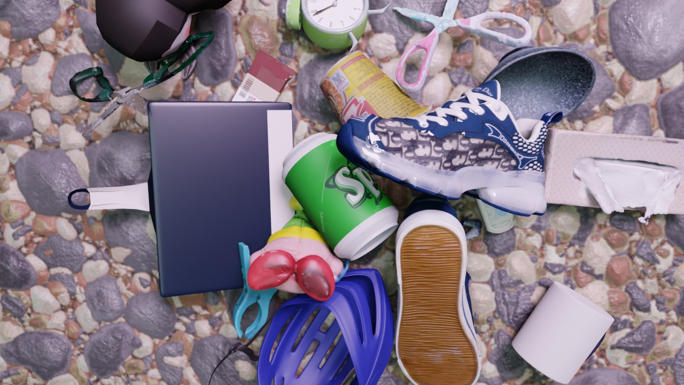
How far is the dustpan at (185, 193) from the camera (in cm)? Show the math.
Edge pixels: (68, 196), (291, 196)
Physical size across the line of sight ≈ 28.6 cm
Apparent size = 291 − 68 = 223 px
Focal length ≈ 490 px
Distance from the camera = focal length × physical size ÷ apparent size = 490 × 28.6 ÷ 223 = 62.8 cm
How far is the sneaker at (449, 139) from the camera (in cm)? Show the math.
Edge pixels: (339, 129), (545, 175)
Physical size across the line of sight ≈ 22.5 cm
Apparent size = √((545 − 339)² + (175 − 129)²) = 211 px
Distance from the camera = focal length × physical size ÷ apparent size = 490 × 22.5 ÷ 211 = 52.3 cm
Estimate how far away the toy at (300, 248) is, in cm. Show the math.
Edge pixels: (304, 212), (250, 287)
Physical size across the line of sight ≈ 11.0 cm
Apparent size = √((304 − 250)² + (287 − 212)²) = 92 px
Distance from the camera = focal length × physical size ÷ apparent size = 490 × 11.0 ÷ 92 = 58.6 cm
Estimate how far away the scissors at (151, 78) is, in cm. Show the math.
Edge pixels: (70, 88), (214, 35)
Physical size across the line of sight ≈ 19.1 cm
Apparent size = √((214 − 70)² + (88 − 35)²) = 153 px
Distance from the camera = focal length × physical size ÷ apparent size = 490 × 19.1 ÷ 153 = 61.2 cm
